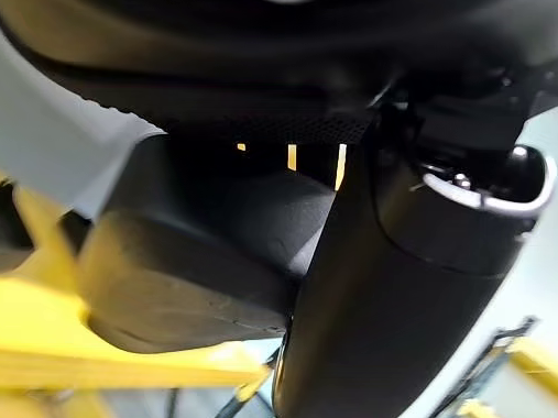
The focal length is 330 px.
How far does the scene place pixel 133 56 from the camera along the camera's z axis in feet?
0.19

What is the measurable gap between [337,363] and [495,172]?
6.5 centimetres

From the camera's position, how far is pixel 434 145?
0.224ft

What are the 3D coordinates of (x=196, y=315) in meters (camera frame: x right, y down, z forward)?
(-0.028, 0.037, 0.116)

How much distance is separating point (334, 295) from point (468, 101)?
5.4 centimetres

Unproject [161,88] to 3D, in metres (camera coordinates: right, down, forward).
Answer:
(-0.022, -0.022, 0.064)

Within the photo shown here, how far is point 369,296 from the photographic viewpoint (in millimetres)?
80

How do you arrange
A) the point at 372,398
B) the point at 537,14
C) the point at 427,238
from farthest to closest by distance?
the point at 372,398 > the point at 427,238 > the point at 537,14

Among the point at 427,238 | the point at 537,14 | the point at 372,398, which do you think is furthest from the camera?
the point at 372,398

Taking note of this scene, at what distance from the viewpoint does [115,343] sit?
135 millimetres

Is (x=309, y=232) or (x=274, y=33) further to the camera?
(x=309, y=232)

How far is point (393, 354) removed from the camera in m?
0.09

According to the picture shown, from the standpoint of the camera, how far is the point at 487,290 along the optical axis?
0.234 feet

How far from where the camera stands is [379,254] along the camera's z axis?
74 mm

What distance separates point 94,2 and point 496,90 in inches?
2.74

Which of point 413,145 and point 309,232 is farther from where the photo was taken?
point 309,232

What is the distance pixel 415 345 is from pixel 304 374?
1.44 inches

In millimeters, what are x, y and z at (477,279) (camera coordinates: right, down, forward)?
(44, 16, 70)

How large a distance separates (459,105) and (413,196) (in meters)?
0.02

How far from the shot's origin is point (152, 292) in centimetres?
11.0

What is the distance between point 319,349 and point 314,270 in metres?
0.02

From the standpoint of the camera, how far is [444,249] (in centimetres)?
6.8
